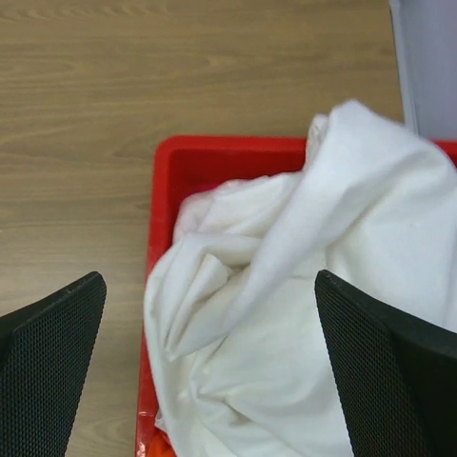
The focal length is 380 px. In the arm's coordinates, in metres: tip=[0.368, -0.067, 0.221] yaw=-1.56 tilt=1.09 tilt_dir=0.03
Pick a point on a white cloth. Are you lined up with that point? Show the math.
White cloth: at (373, 211)
Going straight down, the gripper lands at: (217, 291)
Gap right in the picture: about 0.100 m
Gap up in the picture: about 0.049 m
Picture right, in the arm's axes = (cos(yaw), sin(yaw)) = (cos(-1.56), sin(-1.56)) = (0.011, -1.000)
Picture up, in the arm's axes = (-sin(yaw), cos(yaw)) = (1.000, 0.011)
Move = gap right * picture right + gap up * picture up = 0.100 * (0.011, -1.000) + 0.049 * (1.000, 0.011) = (0.050, -0.099) m
New position = tip + move = (0.368, -0.067) + (0.050, -0.099) = (0.418, -0.166) m
Distance to move = sqrt(0.050^2 + (-0.099)^2) = 0.111 m
Lined up (within 0.02 m)? 0.111 >= 0.02, so no
